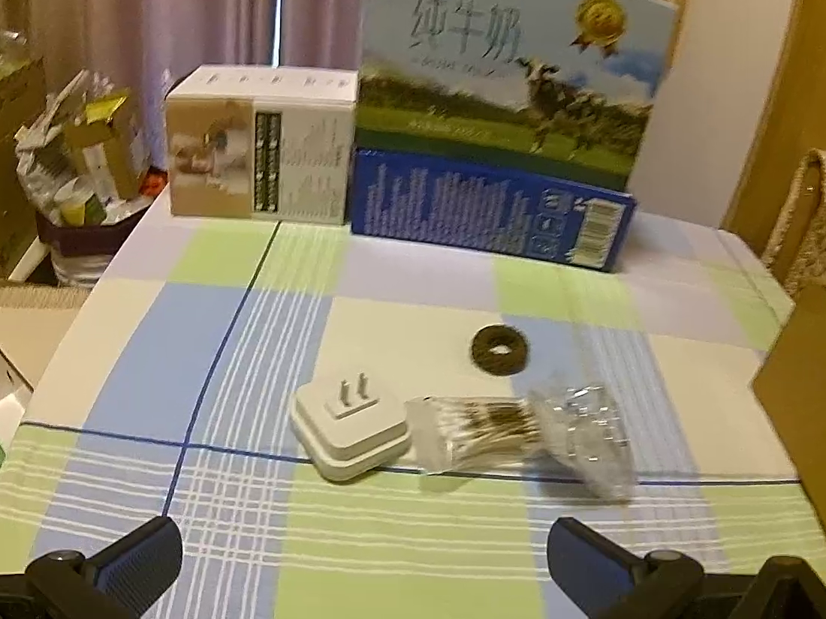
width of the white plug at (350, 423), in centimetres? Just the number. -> 6.5
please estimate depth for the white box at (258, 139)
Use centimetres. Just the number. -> 48.2
